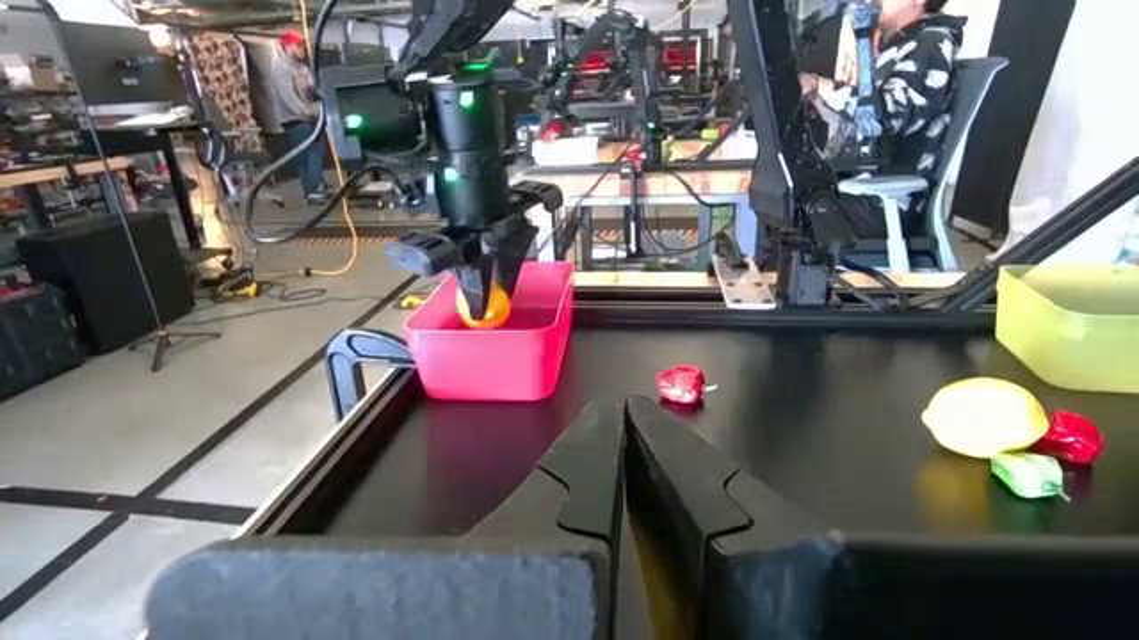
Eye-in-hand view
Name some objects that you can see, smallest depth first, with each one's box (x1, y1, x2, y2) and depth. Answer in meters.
green pepper: [991, 453, 1070, 501], 0.340 m
red pepper: [1032, 411, 1103, 464], 0.366 m
yellow lemon: [922, 377, 1048, 459], 0.369 m
yellow-green plastic bin: [997, 265, 1139, 393], 0.432 m
pink plastic bin: [406, 261, 573, 402], 0.459 m
red pepper: [657, 364, 705, 405], 0.459 m
black speaker box: [18, 213, 194, 354], 2.643 m
black tripod stand: [128, 327, 222, 373], 2.794 m
black computer monitor: [61, 21, 187, 107], 3.147 m

